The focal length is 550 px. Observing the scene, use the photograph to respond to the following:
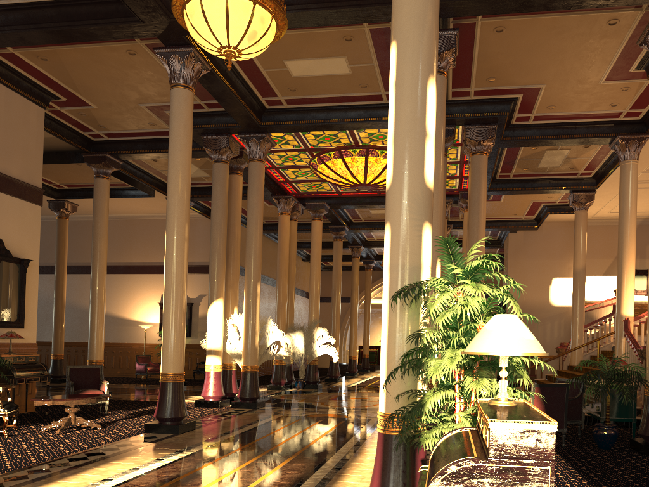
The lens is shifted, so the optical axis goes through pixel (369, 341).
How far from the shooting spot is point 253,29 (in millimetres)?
5595

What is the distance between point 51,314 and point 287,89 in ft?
53.4

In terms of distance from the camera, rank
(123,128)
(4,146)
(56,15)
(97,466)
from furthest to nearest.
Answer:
(123,128) → (4,146) → (56,15) → (97,466)

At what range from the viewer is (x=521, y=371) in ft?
11.2

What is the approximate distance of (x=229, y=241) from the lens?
42.1 ft

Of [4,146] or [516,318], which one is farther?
[4,146]

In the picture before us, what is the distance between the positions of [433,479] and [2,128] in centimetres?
1112

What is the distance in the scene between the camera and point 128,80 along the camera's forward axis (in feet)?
33.3

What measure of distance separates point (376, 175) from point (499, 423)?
1271 centimetres

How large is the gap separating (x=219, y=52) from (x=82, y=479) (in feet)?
15.2

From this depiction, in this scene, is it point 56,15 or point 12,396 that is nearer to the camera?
point 56,15

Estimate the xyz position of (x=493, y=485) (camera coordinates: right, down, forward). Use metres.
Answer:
(0.48, 0.54, 2.06)

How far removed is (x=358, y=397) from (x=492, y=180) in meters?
7.15

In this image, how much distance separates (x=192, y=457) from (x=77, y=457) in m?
1.34

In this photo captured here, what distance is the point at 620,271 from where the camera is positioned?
1164cm

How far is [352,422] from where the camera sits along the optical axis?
1006 cm

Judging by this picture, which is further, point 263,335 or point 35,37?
point 263,335

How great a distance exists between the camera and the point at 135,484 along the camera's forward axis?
213 inches

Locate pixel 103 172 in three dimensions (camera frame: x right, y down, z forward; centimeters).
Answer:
(-647, -411, 1337)

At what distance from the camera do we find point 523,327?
2.64 metres

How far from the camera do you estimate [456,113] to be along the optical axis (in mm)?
10808

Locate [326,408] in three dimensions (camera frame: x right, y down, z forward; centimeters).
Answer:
(-91, 147, 1220)

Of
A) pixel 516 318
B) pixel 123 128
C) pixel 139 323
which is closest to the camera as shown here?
pixel 516 318
